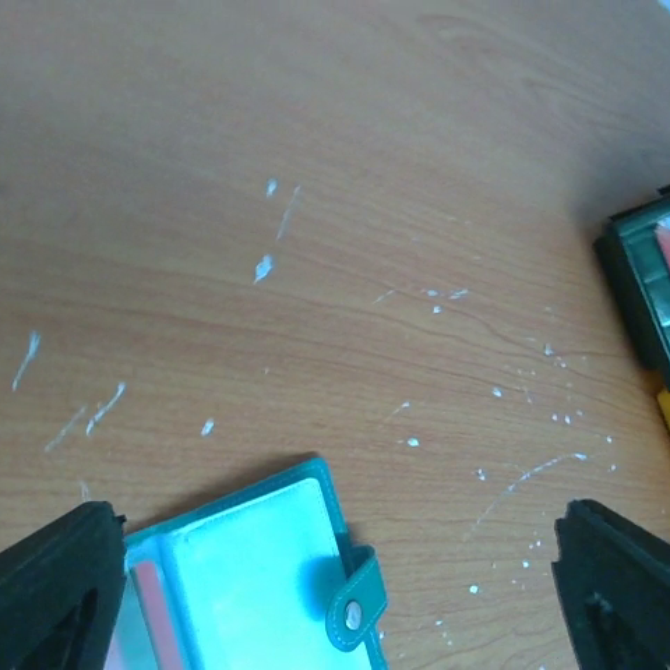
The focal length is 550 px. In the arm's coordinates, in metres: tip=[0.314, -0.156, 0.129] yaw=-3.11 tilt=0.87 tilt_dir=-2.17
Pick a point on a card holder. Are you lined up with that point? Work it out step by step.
Card holder: at (254, 579)
Where the gripper would land if lowered straight down: (142, 500)
Error right in the picture ≈ 0.037 m
Error up in the picture ≈ -0.027 m
Picture right, in the arm's axes = (cos(yaw), sin(yaw)) = (cos(-3.11), sin(-3.11)) = (-1.000, -0.032)
Picture up, in the arm's axes = (-sin(yaw), cos(yaw)) = (0.032, -1.000)
Move = error right × picture right + error up × picture up = 0.037 × (-1.000, -0.032) + (-0.027) × (0.032, -1.000) = (-0.038, 0.026) m
Goal = tip + move = (0.314, -0.156) + (-0.038, 0.026) = (0.276, -0.130) m
Distance to move = √((-0.038)² + 0.026²) = 0.046 m
Lined up (within 0.02 m)? 0.046 ≥ 0.02, so no
